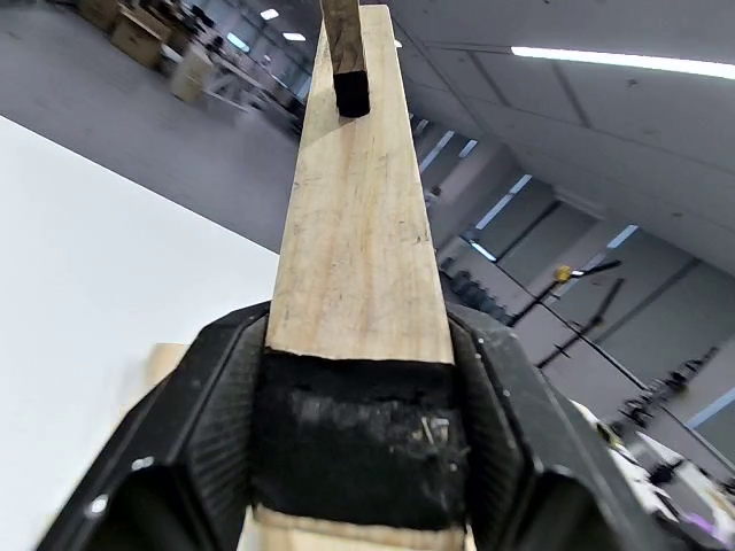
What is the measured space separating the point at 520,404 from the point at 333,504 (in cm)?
3.9

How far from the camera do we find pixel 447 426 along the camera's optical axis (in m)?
0.07

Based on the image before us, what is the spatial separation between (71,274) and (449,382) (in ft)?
0.97

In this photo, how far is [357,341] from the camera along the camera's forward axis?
2.95 inches

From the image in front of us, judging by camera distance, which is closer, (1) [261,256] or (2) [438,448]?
(2) [438,448]

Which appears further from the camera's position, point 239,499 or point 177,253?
point 177,253

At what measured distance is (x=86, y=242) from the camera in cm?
28.6

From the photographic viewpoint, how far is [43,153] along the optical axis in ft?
1.09

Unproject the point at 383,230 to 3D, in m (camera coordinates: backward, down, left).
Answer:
(-0.094, -0.017, -0.004)

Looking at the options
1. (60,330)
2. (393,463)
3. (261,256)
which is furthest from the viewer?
(261,256)

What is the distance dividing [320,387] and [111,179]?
1.411ft

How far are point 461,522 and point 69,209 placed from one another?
0.38 m

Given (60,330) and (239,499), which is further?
(60,330)

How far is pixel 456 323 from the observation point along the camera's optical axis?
0.254 ft

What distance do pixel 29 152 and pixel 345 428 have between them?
432mm

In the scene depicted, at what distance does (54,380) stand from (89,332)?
4.4 centimetres

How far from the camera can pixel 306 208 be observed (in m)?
0.10

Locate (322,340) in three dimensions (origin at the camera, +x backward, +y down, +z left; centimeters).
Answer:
(-7.6, 1.0, 1.0)

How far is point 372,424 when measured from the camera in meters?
0.07

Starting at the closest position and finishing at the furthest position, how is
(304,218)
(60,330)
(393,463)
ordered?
(393,463) → (304,218) → (60,330)

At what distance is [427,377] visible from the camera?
0.07 metres

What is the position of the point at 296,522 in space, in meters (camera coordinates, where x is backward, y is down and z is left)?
(-0.066, 0.043, 0.013)

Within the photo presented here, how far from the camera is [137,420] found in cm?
5.5
